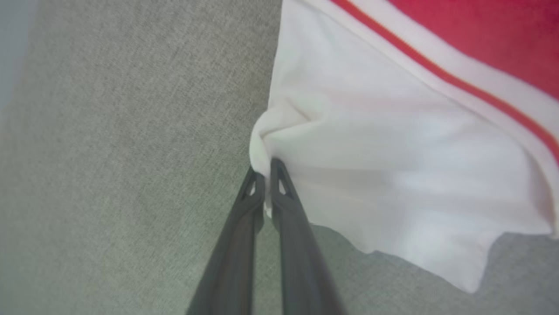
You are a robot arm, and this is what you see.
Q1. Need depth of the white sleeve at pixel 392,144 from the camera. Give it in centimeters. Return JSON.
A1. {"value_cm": 9.2}

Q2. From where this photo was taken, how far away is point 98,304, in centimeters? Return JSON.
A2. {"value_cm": 15.7}

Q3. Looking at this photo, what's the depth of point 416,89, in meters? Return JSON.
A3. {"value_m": 0.090}

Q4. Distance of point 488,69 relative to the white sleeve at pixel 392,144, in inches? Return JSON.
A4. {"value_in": 1.9}

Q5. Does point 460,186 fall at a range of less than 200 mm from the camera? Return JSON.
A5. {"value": true}

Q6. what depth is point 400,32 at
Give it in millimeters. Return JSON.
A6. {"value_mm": 88}

